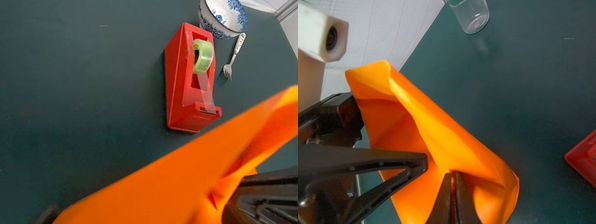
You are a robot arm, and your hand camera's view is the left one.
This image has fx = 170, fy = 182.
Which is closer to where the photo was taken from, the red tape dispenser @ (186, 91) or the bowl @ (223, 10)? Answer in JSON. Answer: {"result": "red tape dispenser"}
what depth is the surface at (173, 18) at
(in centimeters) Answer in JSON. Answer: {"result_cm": 38.2}
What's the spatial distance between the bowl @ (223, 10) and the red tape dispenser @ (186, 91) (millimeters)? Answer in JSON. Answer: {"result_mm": 268}
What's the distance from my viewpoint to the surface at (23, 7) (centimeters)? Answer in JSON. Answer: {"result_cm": 24.7}
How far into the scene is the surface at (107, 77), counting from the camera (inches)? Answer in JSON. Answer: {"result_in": 10.4}
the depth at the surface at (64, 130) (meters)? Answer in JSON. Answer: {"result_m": 0.211}
